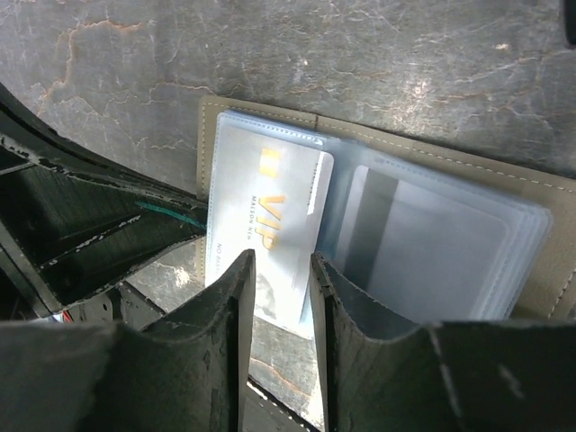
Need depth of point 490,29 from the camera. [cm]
~10.7 cm.
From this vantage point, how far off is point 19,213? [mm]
~135 mm.
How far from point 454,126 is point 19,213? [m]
~0.164 m.
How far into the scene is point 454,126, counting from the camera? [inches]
~4.7 in.
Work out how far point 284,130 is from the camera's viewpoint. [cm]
~14.1 cm.
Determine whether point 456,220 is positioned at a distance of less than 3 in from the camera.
No.
